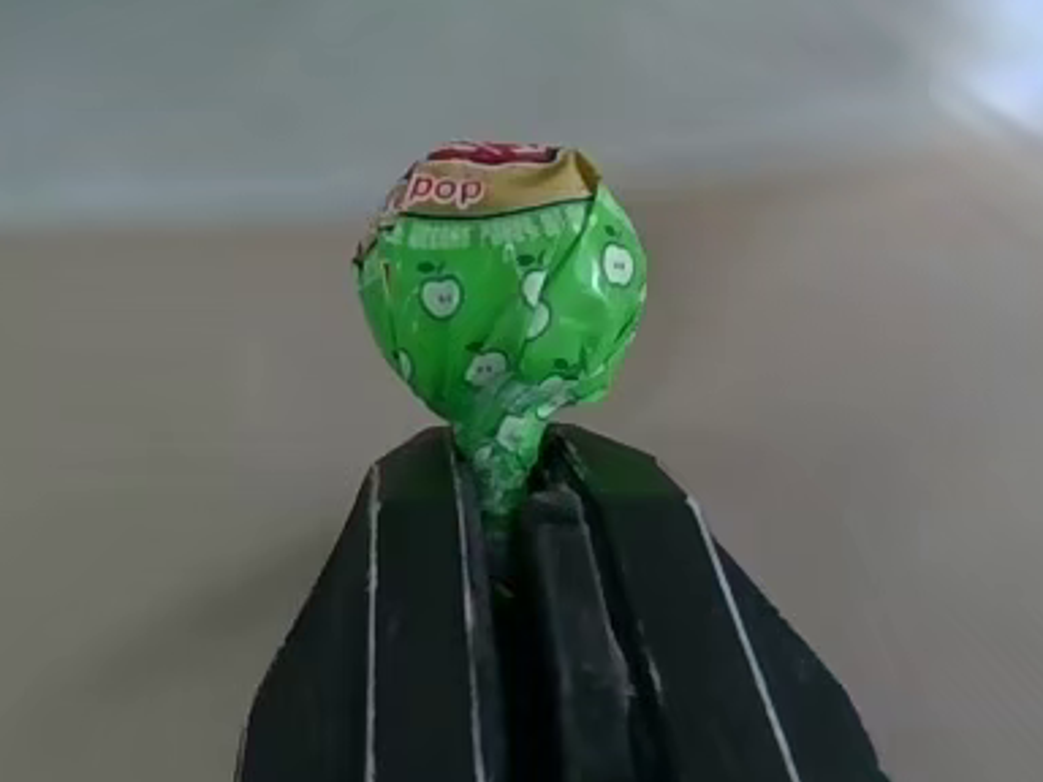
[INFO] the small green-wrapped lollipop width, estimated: 2.2 centimeters.
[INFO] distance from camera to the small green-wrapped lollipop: 8.5 centimeters.
